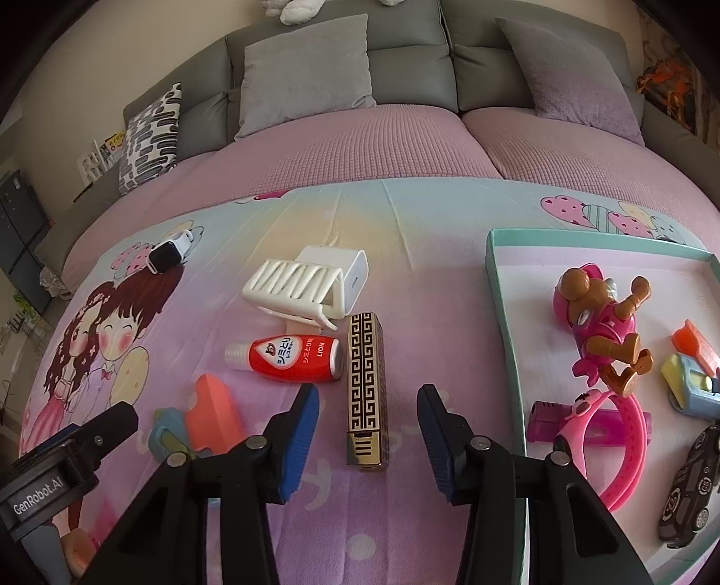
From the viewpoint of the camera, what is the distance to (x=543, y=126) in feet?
1.24

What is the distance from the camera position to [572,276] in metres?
0.11

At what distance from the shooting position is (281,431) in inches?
3.22

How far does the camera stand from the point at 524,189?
0.23 metres

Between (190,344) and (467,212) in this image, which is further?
(467,212)

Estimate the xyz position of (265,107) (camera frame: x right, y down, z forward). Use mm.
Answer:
(-264, -559, 544)

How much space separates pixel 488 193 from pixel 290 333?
219 mm

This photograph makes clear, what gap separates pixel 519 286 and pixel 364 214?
0.14 meters

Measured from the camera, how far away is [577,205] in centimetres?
20.1

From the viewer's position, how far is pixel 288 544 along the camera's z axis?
9.7 centimetres

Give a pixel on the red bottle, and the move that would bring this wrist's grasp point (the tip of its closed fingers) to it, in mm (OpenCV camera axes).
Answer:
(291, 360), offset (-39, -14, 11)

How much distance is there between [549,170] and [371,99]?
0.50 m

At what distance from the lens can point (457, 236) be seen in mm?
195

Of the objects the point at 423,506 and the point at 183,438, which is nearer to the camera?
the point at 423,506

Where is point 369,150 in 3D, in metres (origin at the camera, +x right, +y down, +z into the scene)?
(0.006, -0.245, 0.352)

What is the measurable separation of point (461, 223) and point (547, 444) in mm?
171

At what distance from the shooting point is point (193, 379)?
0.16m

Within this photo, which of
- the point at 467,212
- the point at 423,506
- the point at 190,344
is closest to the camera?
the point at 423,506
